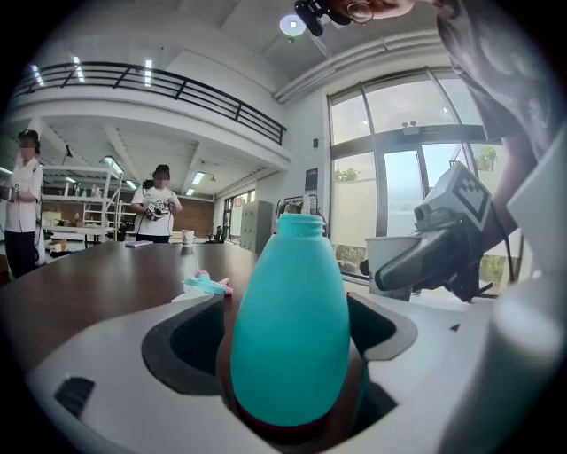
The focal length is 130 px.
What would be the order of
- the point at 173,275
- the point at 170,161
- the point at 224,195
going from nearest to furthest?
the point at 173,275
the point at 170,161
the point at 224,195

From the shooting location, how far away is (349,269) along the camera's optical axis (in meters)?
2.367

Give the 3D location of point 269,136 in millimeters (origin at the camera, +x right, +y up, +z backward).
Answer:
(-376, 2222, -2883)

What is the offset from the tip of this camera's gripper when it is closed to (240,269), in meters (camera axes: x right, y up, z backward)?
(-0.149, -0.077, -0.291)

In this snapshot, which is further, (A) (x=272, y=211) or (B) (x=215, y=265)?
(A) (x=272, y=211)

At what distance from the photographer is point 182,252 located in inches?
19.95

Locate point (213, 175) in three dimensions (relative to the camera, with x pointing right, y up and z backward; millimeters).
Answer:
(-2164, 1591, -3582)

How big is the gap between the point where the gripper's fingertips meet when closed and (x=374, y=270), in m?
0.100

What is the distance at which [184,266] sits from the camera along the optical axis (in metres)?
0.345

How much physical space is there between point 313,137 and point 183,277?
3.222 metres

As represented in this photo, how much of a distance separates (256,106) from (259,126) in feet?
1.898

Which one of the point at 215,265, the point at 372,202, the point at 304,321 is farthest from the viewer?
the point at 372,202

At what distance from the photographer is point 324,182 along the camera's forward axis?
241.2cm

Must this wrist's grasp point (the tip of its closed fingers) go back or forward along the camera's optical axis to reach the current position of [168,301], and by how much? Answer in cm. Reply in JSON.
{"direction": "forward", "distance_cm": 5.9}

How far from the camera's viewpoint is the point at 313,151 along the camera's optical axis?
2568 millimetres

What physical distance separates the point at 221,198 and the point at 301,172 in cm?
397.6

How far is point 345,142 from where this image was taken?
2.325 metres

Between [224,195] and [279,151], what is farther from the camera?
[224,195]

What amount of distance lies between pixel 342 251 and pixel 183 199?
5.997 metres

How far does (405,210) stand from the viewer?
1687mm

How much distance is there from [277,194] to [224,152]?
1593mm

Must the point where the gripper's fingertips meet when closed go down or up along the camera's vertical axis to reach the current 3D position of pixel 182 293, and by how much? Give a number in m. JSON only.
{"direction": "down", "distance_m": 0.072}

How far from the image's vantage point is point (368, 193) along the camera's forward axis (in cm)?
214.8

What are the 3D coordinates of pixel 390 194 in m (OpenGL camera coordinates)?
(1.735, 0.554, -1.847)

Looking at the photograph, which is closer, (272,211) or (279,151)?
(279,151)

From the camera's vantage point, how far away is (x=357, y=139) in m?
2.161

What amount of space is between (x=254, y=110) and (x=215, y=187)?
11.159 ft
